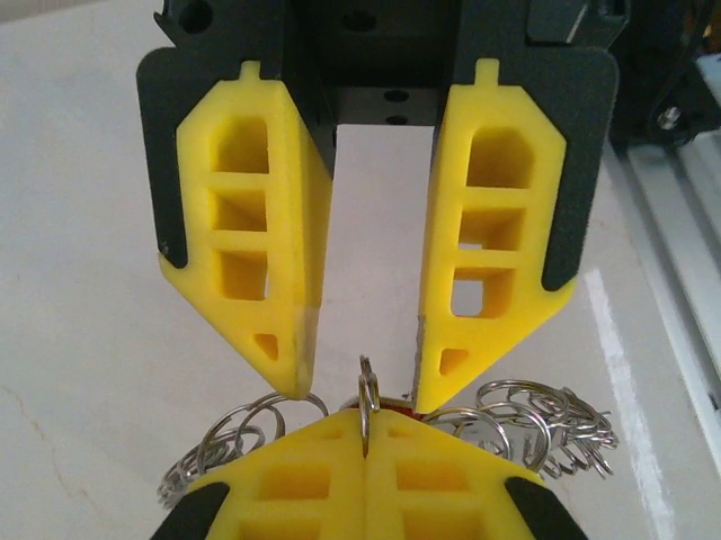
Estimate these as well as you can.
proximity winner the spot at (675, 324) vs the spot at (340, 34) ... the spot at (340, 34)
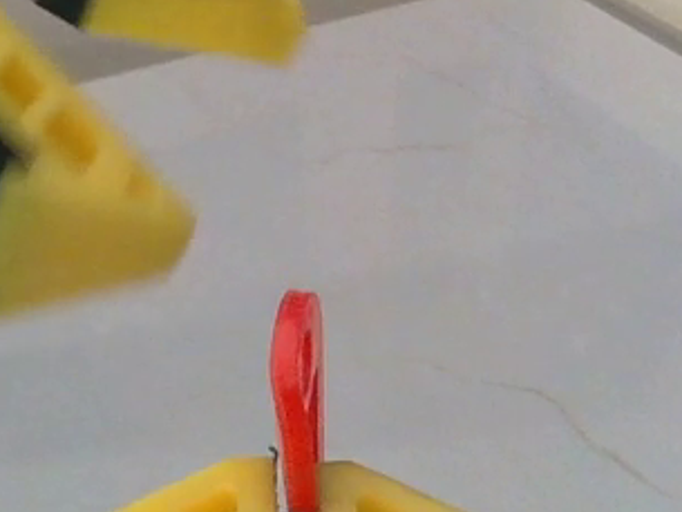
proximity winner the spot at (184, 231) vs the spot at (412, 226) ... the spot at (184, 231)
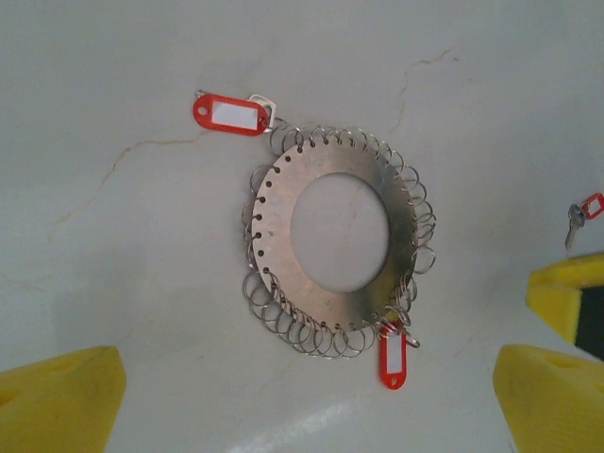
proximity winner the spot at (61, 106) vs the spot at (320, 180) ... the spot at (61, 106)
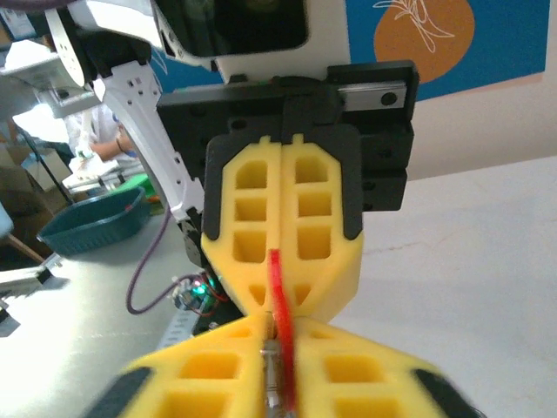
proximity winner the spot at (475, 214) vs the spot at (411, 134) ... the spot at (411, 134)
